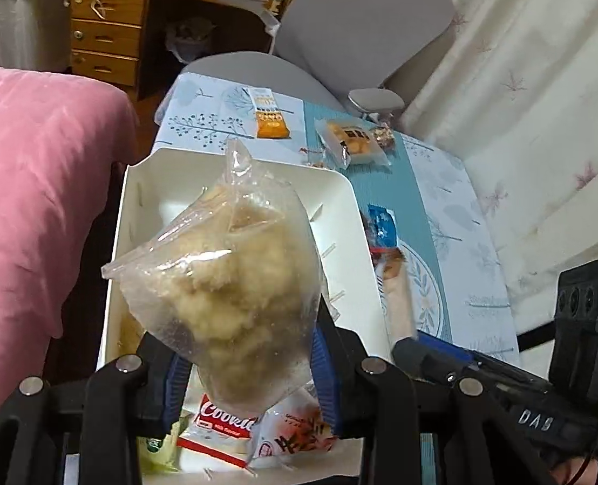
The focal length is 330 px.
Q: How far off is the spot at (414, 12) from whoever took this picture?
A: About 28.0 inches
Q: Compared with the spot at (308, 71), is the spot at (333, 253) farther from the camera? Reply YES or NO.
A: NO
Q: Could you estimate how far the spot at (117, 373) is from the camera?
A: About 2.7 inches
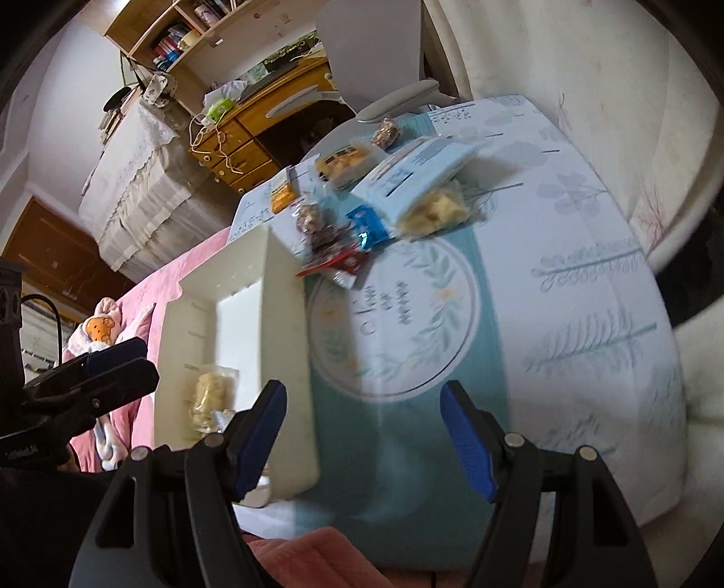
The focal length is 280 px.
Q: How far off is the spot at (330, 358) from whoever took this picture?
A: About 12.1 inches
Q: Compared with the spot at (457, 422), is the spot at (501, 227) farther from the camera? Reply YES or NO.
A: YES
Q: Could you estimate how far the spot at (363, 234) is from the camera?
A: About 13.1 inches
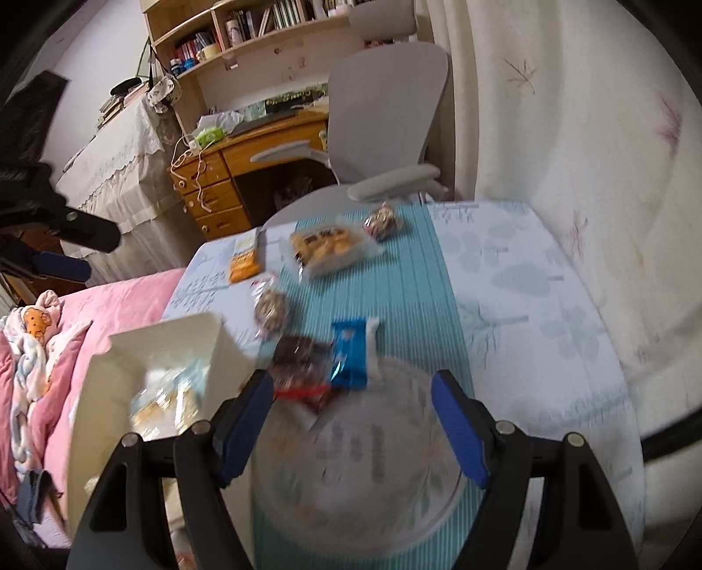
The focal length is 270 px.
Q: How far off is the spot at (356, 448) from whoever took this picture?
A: About 8.4 inches
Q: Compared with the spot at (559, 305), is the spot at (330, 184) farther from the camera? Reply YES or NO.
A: YES
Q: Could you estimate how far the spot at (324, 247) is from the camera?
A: About 13.4 inches
